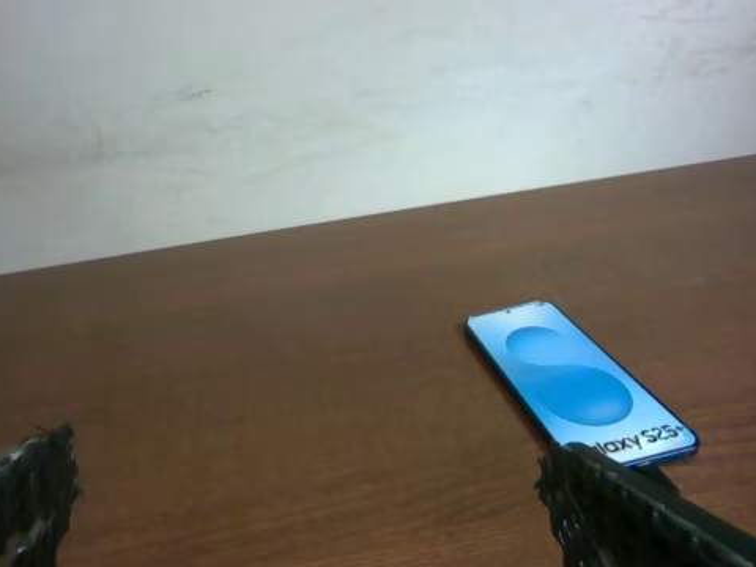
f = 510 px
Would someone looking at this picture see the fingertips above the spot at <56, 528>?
Yes.

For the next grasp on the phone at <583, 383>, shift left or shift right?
I'd say right.

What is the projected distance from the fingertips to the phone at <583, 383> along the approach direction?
19.9 centimeters more.

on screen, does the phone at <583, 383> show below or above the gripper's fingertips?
In the picture, the phone at <583, 383> is above the gripper's fingertips.

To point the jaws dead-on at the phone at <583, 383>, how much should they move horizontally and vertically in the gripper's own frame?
You'd move 17.3 centimeters to the right and 13.2 centimeters down.

